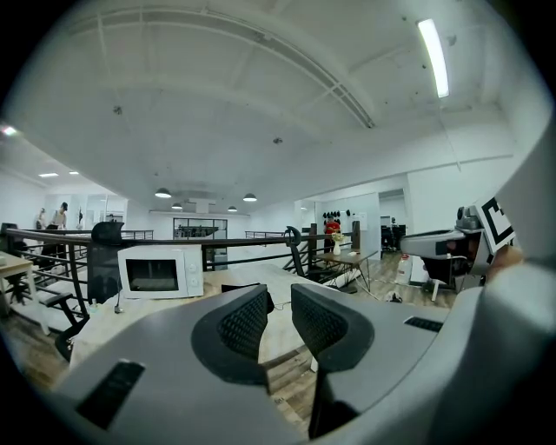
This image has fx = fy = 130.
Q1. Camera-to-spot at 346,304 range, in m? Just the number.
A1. 0.07

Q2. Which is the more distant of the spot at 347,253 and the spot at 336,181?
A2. spot at 336,181

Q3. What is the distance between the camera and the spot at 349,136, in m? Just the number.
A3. 2.81

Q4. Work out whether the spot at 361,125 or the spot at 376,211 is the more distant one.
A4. spot at 376,211

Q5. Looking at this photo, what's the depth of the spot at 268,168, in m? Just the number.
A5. 4.57

